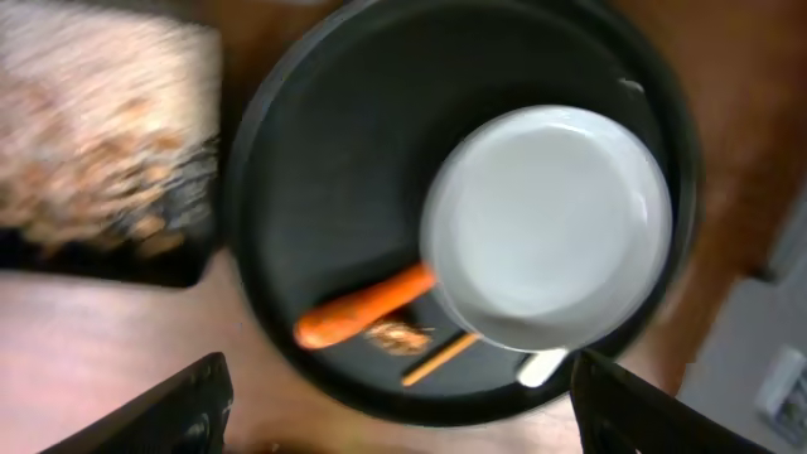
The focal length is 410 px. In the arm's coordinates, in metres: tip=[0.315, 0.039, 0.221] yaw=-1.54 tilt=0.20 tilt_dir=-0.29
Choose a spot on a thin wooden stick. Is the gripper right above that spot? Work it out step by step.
Thin wooden stick: pixel (463, 342)
Where the gripper would land: (384, 193)
Gap right in the picture ≈ 0.068 m
Gap up in the picture ≈ -0.131 m
Picture right, in the arm's axes = (cos(yaw), sin(yaw)) = (cos(-1.54), sin(-1.54)) = (0.031, -1.000)
Picture up, in the arm's axes = (-sin(yaw), cos(yaw)) = (1.000, 0.031)
Move = gap right × picture right + gap up × picture up = 0.068 × (0.031, -1.000) + (-0.131) × (1.000, 0.031) = (-0.129, -0.072) m
New position = tip + move = (0.315, 0.039) + (-0.129, -0.072) = (0.186, -0.033) m
Distance to move = √((-0.129)² + (-0.072)²) = 0.148 m
Lined up (within 0.02 m)? 0.148 ≥ 0.02, so no
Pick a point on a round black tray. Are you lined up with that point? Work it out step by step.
Round black tray: pixel (407, 69)
Where the gripper would land: (384, 193)
Gap right in the picture ≈ 0.017 m
Gap up in the picture ≈ 0.090 m
Picture right, in the arm's axes = (cos(yaw), sin(yaw)) = (cos(-1.54), sin(-1.54)) = (0.031, -1.000)
Picture up, in the arm's axes = (-sin(yaw), cos(yaw)) = (1.000, 0.031)
Move = gap right × picture right + gap up × picture up = 0.017 × (0.031, -1.000) + 0.090 × (1.000, 0.031) = (0.091, -0.014) m
New position = tip + move = (0.315, 0.039) + (0.091, -0.014) = (0.406, 0.025) m
Distance to move = √(0.091² + (-0.014)²) = 0.092 m
Lined up (within 0.02 m)? 0.092 ≥ 0.02, so no
